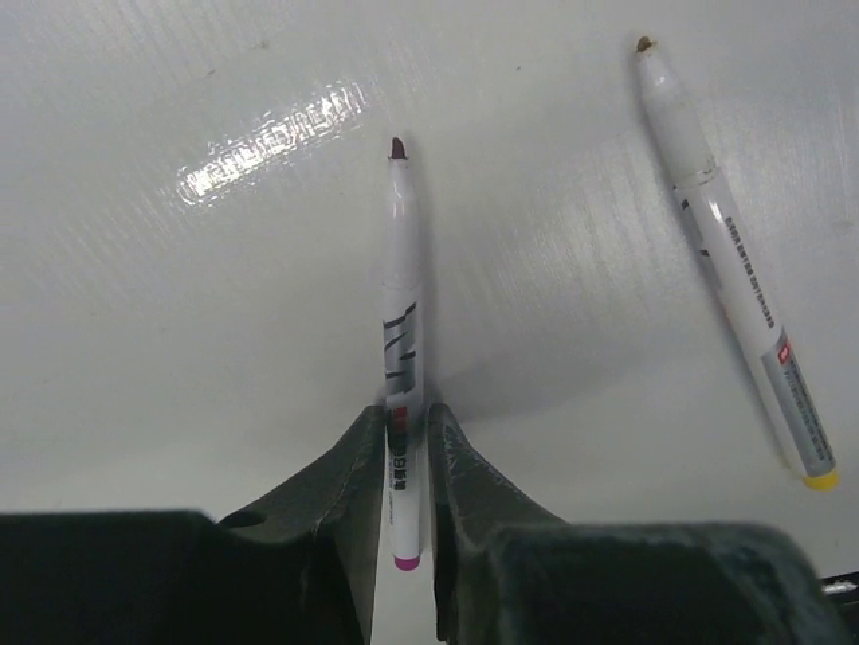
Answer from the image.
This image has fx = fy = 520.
### Robot, how far are your fingertips from the yellow cap? In centimetres, please.
about 11.8 cm

